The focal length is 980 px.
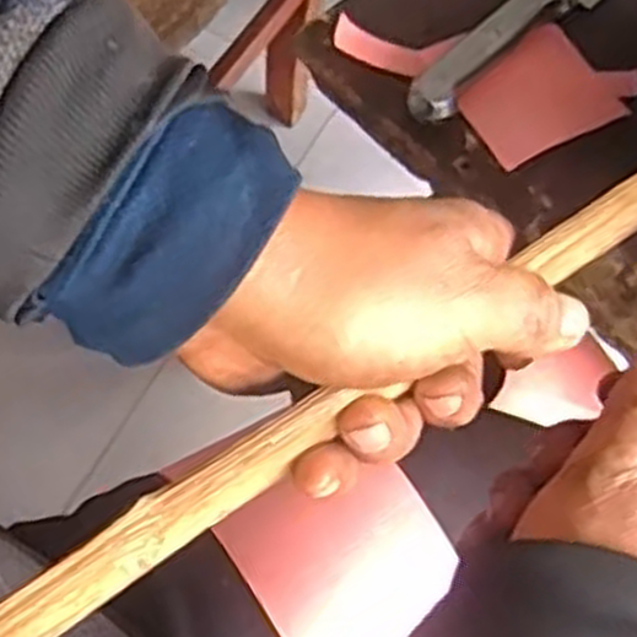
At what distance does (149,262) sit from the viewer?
0.844ft

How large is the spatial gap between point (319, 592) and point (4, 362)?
69.9 cm

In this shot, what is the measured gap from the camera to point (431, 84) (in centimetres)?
46.3

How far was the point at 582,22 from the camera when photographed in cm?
51.7

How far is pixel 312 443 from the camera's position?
315 mm

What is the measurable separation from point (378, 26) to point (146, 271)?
283 mm

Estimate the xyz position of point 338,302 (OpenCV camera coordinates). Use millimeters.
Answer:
(5, -4, 266)

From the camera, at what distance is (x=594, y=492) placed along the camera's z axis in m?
0.329

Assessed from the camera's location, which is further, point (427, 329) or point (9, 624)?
point (427, 329)

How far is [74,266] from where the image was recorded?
259 mm

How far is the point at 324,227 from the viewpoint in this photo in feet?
0.891

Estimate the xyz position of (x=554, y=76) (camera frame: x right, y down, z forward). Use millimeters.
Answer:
(114, -118, 504)

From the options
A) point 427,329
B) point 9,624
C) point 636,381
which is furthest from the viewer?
point 636,381

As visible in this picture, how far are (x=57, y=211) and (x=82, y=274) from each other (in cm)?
2.4

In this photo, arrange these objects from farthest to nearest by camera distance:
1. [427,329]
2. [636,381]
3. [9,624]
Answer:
[636,381]
[427,329]
[9,624]

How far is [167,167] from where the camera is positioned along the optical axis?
0.254 meters

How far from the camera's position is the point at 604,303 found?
0.445 meters

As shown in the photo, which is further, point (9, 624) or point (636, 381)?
point (636, 381)

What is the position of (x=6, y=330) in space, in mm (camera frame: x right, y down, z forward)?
(-347, 14, 1060)

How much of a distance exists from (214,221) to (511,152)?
0.841 ft

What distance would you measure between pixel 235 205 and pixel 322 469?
0.095 metres

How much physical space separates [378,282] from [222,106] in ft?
0.215
